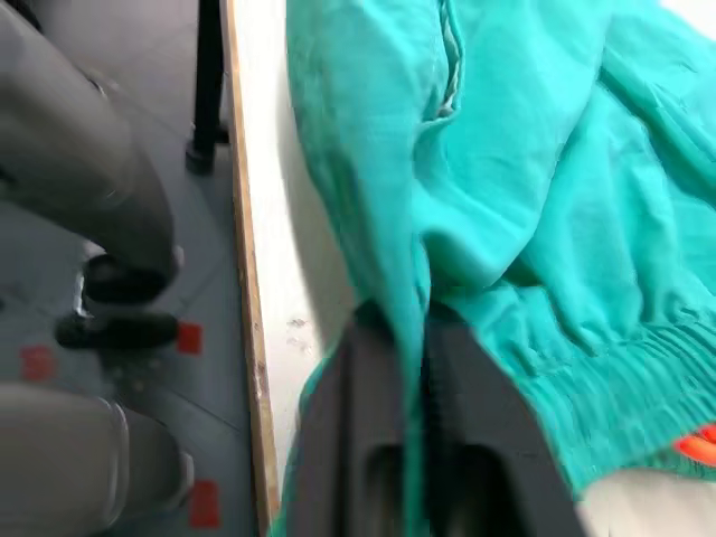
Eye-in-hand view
Q: 100 millimetres — is the spot at <30, 165> closer than that to the camera?
A: No
Q: 300 millimetres — is the spot at <546, 228> closer than that to the camera?
A: Yes
Q: 83 millimetres — is the spot at <271, 271> closer than that to the camera?
A: No
Q: 80 millimetres — is the spot at <615, 313> closer than that to the camera?
A: No
Q: 140 millimetres — is the spot at <384, 387> closer than that to the camera?
A: Yes
Q: 100 millimetres — is the spot at <656, 90> closer than that to the camera?
A: No
Q: The spot at <679, 99> — depth? In millimeters, please. Number only.
A: 179
